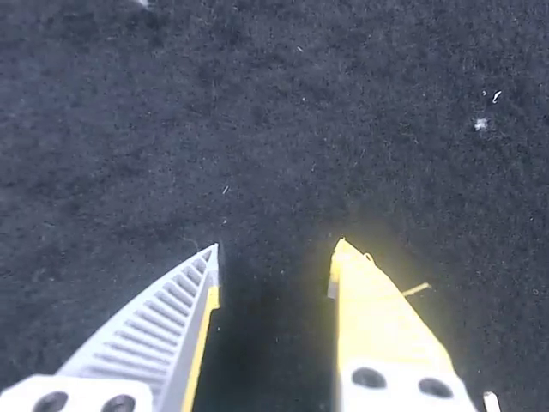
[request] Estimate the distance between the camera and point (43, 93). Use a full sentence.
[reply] The distance between the lens and point (43, 93) is 12.7 centimetres.
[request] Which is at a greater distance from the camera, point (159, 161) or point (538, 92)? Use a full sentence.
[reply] Between point (159, 161) and point (538, 92), the more distant from the lens is point (538, 92).
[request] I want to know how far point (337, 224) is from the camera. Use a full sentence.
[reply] From the look of it, point (337, 224) is 15.7 centimetres from the camera.
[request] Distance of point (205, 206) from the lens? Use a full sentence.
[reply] In this image, the depth of point (205, 206) is roughly 14.1 centimetres.
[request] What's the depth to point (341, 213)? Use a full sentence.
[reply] The camera is separated from point (341, 213) by 15.8 centimetres.
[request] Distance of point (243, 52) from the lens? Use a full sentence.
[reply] The distance between the lens and point (243, 52) is 14.7 centimetres.
